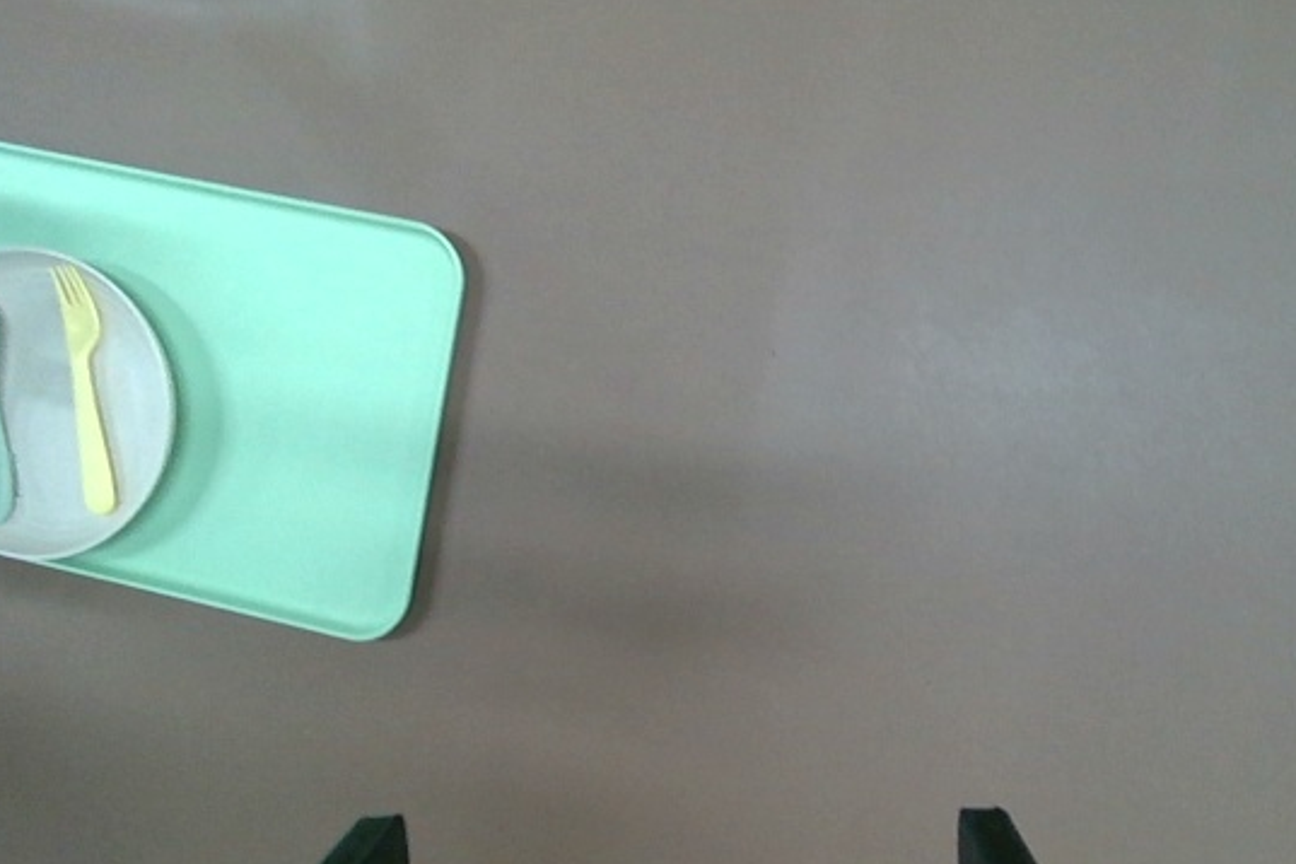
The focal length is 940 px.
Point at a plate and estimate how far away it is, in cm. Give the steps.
Pixel: (126, 423)
Opposite edges: (72, 259), (72, 556)
Size in pixels = 556 - 259 = 297 px
Actual size ≈ 18.9 cm
Depth = focal length × actual size / size in pixels = 940 × 18.9 / 297 = 59.8 cm
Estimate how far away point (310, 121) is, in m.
0.586
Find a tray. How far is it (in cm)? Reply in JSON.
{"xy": [285, 438], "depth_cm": 60.1}
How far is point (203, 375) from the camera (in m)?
0.604
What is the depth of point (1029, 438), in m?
0.547
